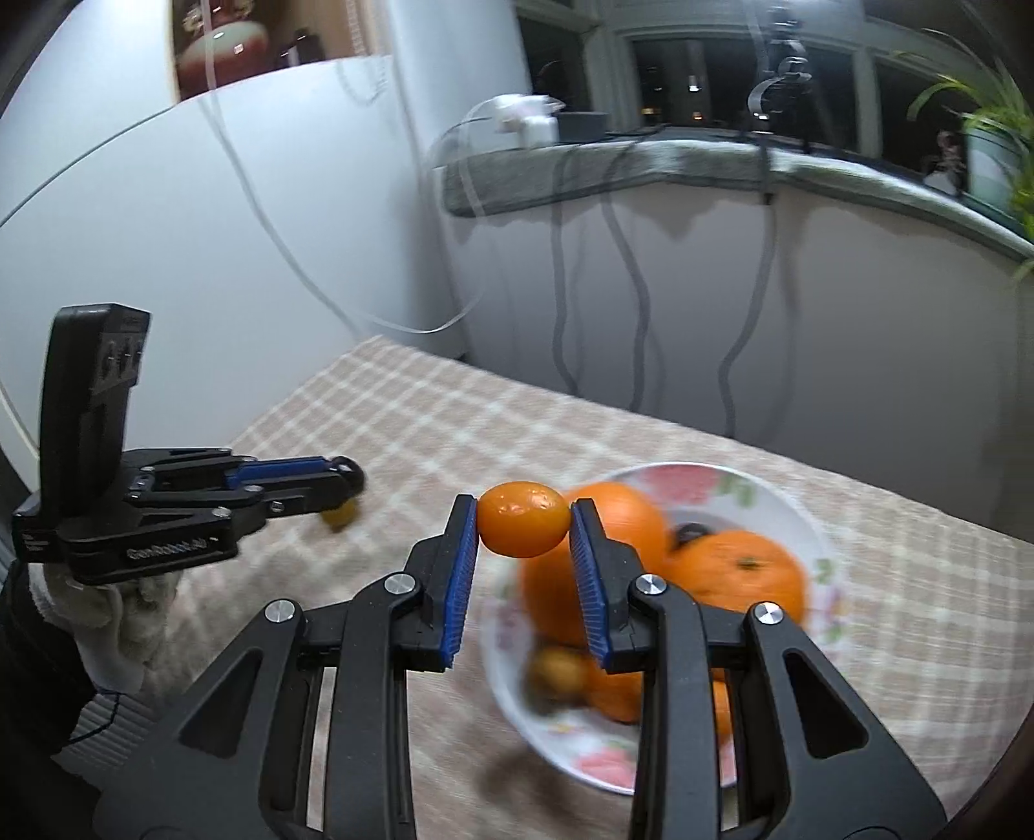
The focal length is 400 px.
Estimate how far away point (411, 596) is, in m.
0.074
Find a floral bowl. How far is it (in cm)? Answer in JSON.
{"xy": [802, 511], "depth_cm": 17.2}
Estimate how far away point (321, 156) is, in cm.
37.4
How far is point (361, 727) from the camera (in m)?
0.041
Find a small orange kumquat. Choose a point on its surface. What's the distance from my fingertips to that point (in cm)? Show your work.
Where the fingertips would meet: pixel (523, 517), depth ≈ 12.9 cm
Small orange kumquat: pixel (524, 528), depth ≈ 10.9 cm
Forward = object depth − fingertip depth = 10.9 − 12.9 = -2.0 cm
Right of the fingertips ≈ 0.0 cm
Down from the fingertips ≈ -0.2 cm
Distance = √(forward² + right² + down²) = √((-2.0)² + 0.0² + (-0.2)²) = 2.0 cm
